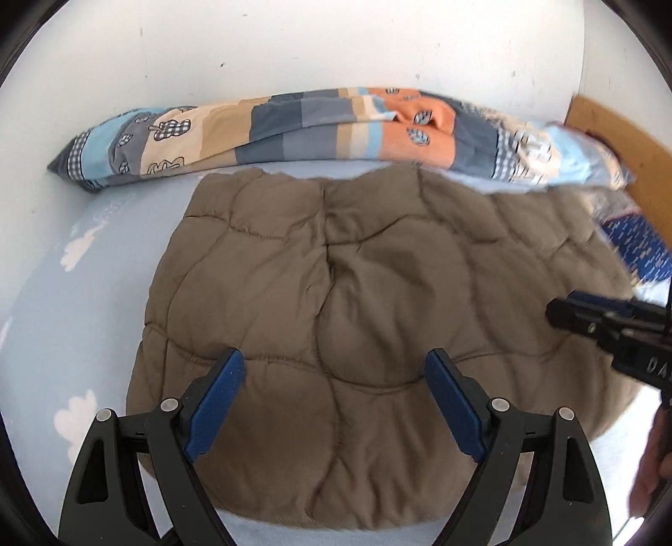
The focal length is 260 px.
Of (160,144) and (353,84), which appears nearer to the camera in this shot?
(160,144)

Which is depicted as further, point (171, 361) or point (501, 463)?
point (171, 361)

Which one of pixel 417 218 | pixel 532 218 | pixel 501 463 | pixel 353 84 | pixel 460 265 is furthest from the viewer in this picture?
pixel 353 84

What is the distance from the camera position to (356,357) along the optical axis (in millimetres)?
125

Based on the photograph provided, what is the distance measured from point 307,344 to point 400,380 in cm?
5.1

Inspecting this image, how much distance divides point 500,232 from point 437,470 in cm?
18.2

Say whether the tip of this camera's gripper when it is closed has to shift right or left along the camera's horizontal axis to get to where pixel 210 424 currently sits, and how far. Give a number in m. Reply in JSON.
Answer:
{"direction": "left", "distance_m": 0.042}

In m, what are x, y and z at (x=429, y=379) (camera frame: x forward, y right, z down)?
(0.101, 0.042, 0.044)

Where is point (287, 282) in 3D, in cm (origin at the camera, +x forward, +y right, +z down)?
(15.4, -2.8, 0.2)

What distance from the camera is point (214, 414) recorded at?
7.5cm

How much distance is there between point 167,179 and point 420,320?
635 mm

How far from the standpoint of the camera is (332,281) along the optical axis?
159mm

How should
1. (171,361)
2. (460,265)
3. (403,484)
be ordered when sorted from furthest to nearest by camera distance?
(460,265) → (171,361) → (403,484)

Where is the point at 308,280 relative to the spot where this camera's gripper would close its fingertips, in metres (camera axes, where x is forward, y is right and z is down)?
(0.027, -0.015, -0.033)

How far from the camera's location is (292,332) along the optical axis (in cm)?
13.5

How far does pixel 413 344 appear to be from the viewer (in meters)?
0.123

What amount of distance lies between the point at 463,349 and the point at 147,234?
0.470m

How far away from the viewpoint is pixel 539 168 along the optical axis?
44.0 cm

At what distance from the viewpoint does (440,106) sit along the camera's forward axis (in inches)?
17.99

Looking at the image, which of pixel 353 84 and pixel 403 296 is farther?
pixel 353 84

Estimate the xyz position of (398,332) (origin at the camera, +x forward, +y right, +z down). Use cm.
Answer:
(12.9, 3.3, 2.8)

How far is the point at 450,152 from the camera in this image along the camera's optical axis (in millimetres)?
478

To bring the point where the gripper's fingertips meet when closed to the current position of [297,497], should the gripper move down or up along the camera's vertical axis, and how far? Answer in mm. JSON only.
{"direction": "down", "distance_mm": 60}

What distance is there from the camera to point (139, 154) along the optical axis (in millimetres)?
408

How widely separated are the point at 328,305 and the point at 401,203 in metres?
0.093

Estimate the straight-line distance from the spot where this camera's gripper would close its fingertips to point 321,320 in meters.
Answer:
0.016

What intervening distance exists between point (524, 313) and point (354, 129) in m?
0.474
